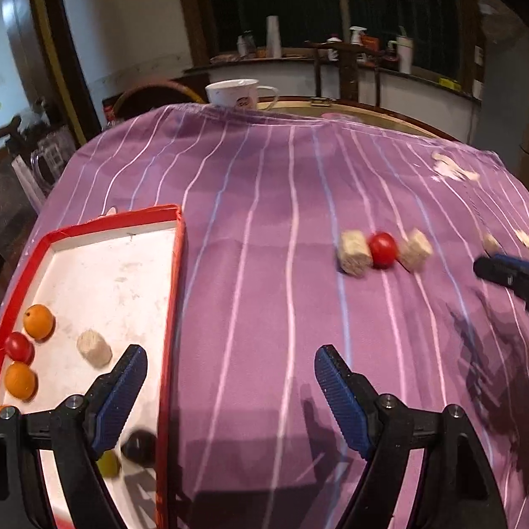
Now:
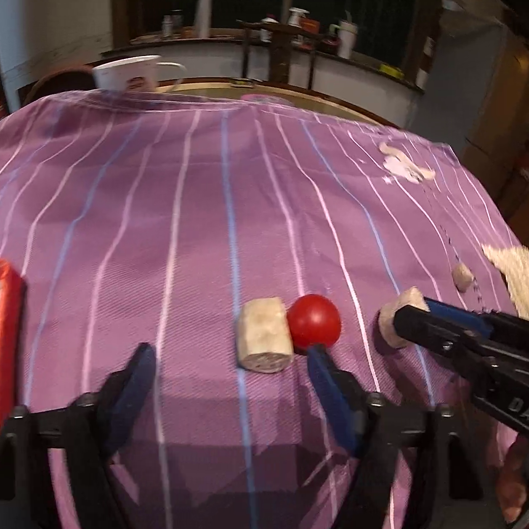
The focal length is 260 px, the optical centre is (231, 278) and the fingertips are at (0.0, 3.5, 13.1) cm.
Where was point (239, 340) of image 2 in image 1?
[340, 252]
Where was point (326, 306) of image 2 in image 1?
[390, 239]
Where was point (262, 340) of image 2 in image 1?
[354, 247]
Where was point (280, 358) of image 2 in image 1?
[364, 260]
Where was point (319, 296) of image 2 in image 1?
[386, 233]
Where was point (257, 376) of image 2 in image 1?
[350, 277]
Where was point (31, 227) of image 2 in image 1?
[185, 193]
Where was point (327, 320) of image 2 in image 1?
[390, 246]
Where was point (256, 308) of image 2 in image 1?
[349, 234]
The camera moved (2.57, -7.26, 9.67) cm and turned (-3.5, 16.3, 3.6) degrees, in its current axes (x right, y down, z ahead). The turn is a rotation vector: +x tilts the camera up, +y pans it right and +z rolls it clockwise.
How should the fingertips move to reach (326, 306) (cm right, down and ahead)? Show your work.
In image 1: (390, 239)
Lens distortion: too large to triangulate
Estimated depth ≈ 13.3 cm
Right of the camera ≈ 5.1 cm
Down from the camera ≈ 1.5 cm
From the fingertips = (right, down, depth) - fingertips = (5.1, 1.5, 13.3) - (0.0, 3.5, 13.1) = (5.1, -2.0, 0.2) cm
Between the fingers? no
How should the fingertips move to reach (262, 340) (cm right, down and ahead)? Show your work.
In image 1: (354, 247)
Lens distortion: noticeable, but triangulation still works here
With the camera's turn undone = (354, 247) rotated by (3.5, -16.3, -3.6) degrees = (271, 229)
Parallax in y = 229 - 340 = -111 px
Pixels from centre = 229 - 278 = -49 px
Depth = (focal length × move down - pixels from centre × move ahead) / parallax = (260 × (-7.26) - (-49) × 9.67) / (-111) = (-1887.6 - (-473.83)) / (-111) = -1413.77 / (-111) = 12.7 cm
Right of the camera ≈ 1.6 cm
Down from the camera ≈ 3.2 cm
From the fingertips = (right, down, depth) - fingertips = (1.6, 3.2, 12.7) - (0.0, 3.5, 13.1) = (1.6, -0.3, -0.4) cm
Between the fingers? yes
